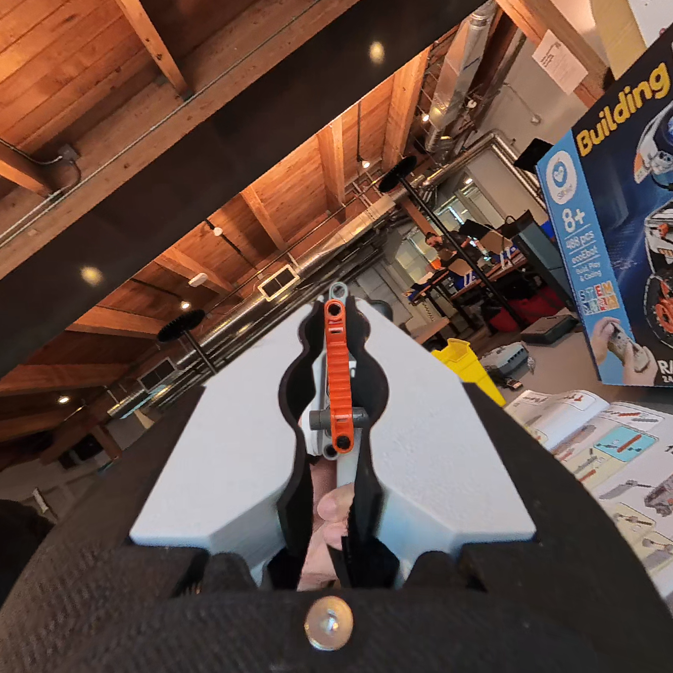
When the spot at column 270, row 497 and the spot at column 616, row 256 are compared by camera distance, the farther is the spot at column 616, row 256.
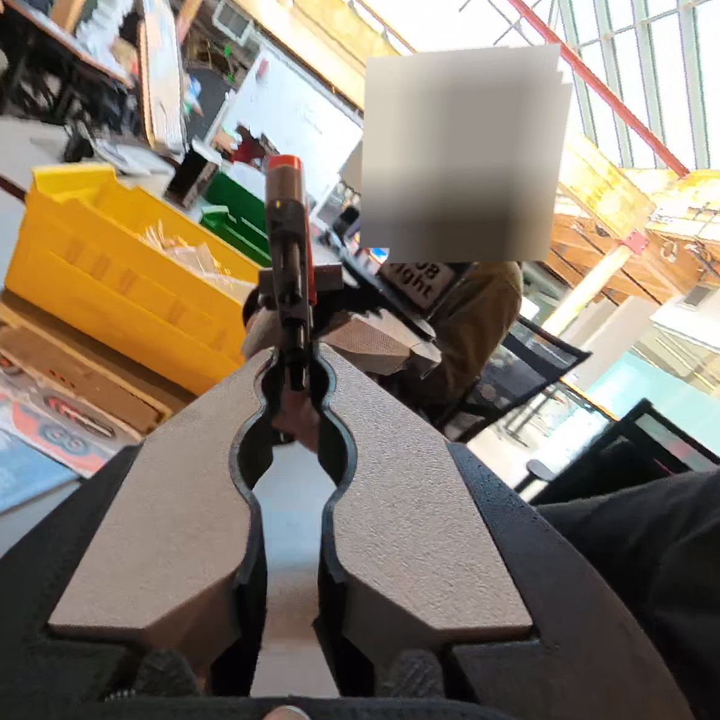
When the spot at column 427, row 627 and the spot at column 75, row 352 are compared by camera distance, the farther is the spot at column 75, row 352.
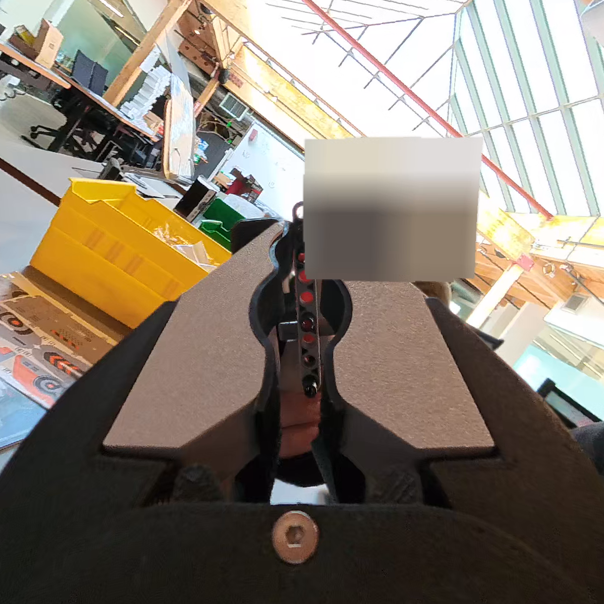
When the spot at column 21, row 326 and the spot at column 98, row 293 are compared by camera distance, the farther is the spot at column 98, row 293.
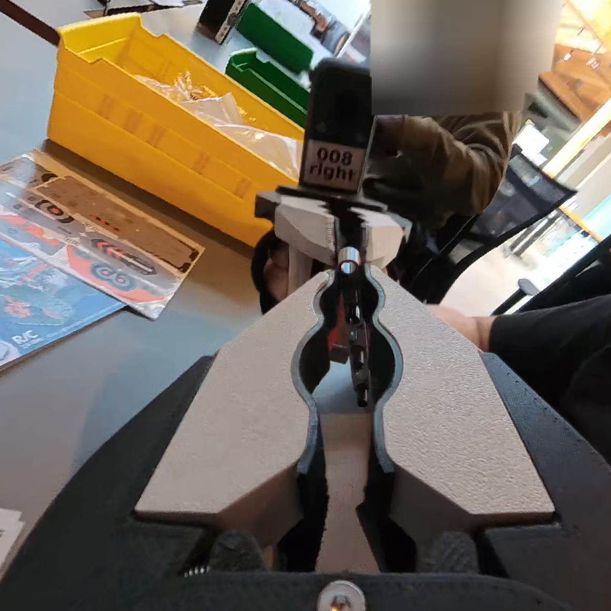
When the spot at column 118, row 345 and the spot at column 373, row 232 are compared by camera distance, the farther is the spot at column 118, row 345.
